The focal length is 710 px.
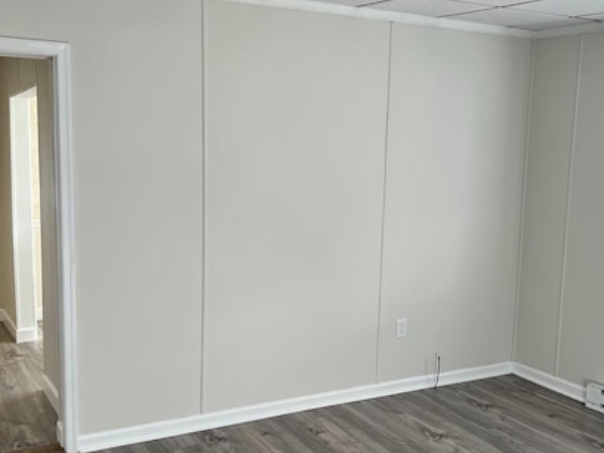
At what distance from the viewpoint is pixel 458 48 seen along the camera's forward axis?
468 centimetres

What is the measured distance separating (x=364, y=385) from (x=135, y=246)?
181cm

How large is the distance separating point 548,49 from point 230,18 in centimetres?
228

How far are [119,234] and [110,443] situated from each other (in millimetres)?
1130

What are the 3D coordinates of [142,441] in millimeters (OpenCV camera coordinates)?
(-875, 1184, 3872)

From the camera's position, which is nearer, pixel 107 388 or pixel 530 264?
pixel 107 388

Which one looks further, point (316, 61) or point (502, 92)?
point (502, 92)

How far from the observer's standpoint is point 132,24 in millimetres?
3626

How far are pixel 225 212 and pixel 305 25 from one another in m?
1.17

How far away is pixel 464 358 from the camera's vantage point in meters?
5.02

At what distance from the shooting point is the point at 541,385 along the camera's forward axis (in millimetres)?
4975

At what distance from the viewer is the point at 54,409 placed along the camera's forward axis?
4317mm

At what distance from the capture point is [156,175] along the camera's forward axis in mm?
3766

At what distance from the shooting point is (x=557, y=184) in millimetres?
4820

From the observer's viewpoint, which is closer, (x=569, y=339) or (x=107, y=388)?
(x=107, y=388)

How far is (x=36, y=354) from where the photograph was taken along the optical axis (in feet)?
17.8

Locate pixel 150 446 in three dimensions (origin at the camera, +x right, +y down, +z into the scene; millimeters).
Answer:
(-826, 1196, 3833)

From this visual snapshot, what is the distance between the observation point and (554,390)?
16.0 feet

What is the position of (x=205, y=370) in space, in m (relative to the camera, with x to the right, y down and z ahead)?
(-0.55, 0.83, 4.04)

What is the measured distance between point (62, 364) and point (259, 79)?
1.87 meters

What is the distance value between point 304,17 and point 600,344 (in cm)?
278
